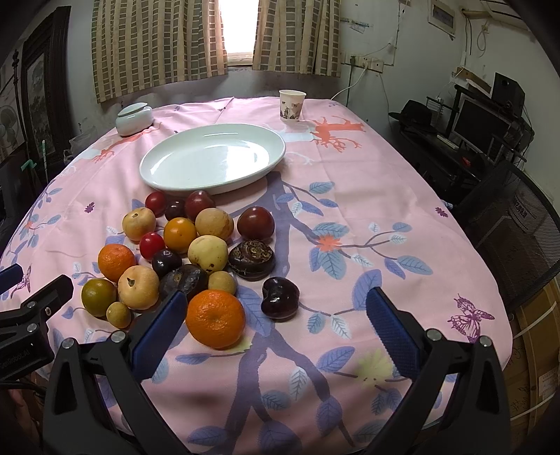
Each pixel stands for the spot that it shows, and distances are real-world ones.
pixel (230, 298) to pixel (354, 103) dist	135.5cm
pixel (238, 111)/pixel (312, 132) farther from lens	pixel (238, 111)
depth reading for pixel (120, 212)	26.5cm
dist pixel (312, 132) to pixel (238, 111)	28.2cm
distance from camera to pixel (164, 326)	7.7cm
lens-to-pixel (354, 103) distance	109.9cm
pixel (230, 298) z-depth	15.0cm
